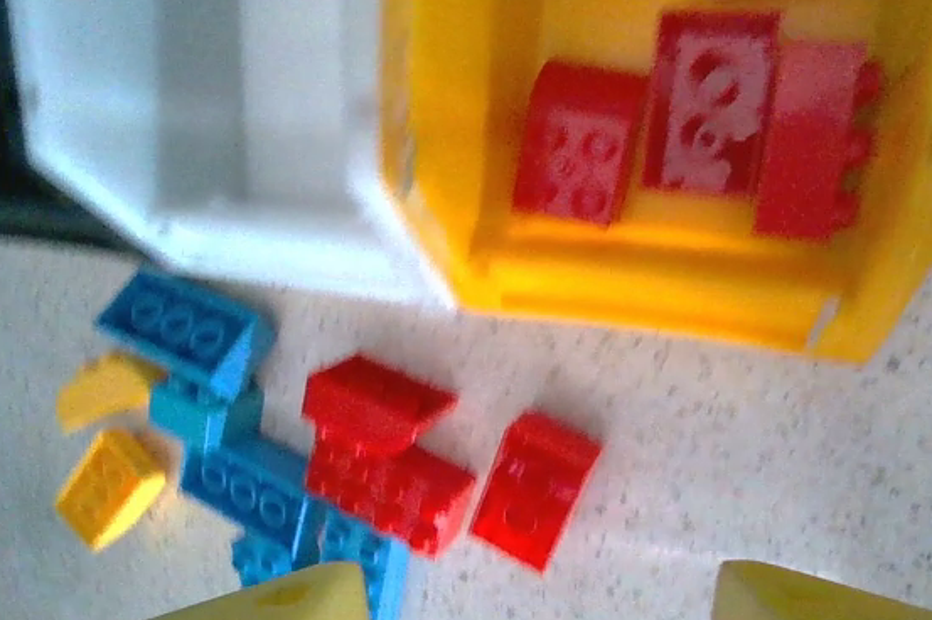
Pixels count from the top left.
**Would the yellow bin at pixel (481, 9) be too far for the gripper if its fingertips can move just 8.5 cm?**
Yep

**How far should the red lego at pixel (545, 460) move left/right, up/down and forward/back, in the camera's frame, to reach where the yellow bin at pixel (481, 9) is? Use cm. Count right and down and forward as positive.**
[-1.8, -12.6, -5.5]

